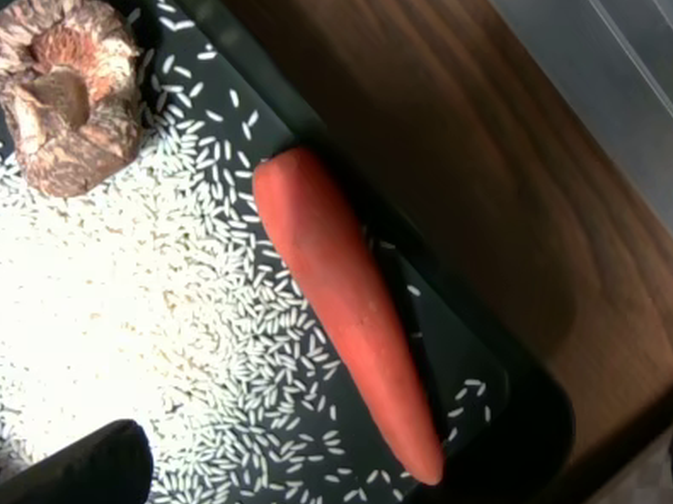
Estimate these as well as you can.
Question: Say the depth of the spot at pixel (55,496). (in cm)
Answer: 7.7

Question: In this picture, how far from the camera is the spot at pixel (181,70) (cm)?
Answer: 20.0

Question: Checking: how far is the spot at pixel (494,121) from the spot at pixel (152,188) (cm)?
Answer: 12.9

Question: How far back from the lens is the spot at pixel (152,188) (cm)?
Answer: 20.6

